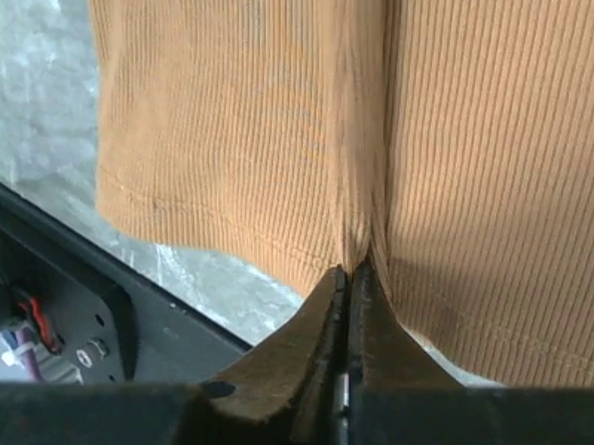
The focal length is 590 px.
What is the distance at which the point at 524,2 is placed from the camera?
3.88 inches

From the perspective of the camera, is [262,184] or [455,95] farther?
[262,184]

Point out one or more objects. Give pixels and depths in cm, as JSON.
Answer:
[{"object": "hem", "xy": [220, 239], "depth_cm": 18.9}]

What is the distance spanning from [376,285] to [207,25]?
0.268ft

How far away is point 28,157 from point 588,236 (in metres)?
0.234

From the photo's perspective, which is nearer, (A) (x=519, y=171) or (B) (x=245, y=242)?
(A) (x=519, y=171)

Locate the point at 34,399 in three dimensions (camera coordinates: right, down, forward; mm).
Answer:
(-15, 10, 36)

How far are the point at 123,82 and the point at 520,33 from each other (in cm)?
12.8

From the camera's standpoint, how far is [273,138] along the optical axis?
0.508 ft

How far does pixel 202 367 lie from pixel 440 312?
0.436 feet

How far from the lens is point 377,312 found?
0.365ft

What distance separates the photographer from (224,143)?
168mm

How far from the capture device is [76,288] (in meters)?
0.266

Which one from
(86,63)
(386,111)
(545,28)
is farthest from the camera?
(86,63)

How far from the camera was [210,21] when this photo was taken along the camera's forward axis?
0.155 m

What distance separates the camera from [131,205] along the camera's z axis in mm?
207

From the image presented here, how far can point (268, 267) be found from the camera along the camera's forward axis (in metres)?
0.179

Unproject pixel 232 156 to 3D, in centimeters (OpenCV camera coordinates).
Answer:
(-1.8, -1.9, 16.8)
